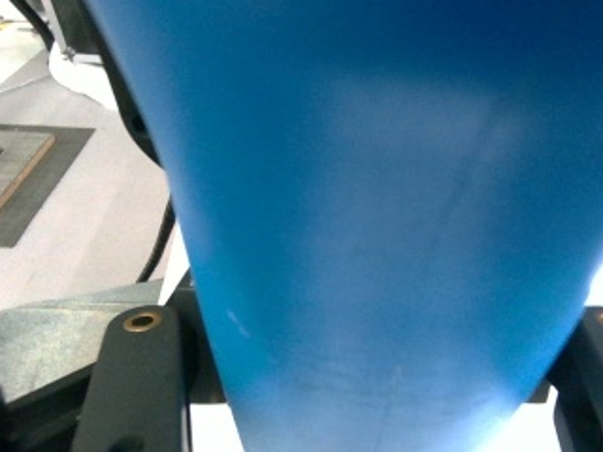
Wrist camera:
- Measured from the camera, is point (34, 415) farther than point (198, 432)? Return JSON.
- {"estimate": false}
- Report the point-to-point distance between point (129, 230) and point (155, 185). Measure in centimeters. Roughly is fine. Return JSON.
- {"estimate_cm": 21}
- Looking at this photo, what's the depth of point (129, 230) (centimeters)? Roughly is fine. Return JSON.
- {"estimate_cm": 125}
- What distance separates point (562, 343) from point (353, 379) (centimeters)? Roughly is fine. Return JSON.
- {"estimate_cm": 4}
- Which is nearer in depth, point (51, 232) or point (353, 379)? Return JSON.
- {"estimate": "point (353, 379)"}
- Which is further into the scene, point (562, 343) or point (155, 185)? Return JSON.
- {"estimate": "point (155, 185)"}
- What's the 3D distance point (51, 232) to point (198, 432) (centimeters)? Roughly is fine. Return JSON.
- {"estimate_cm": 124}
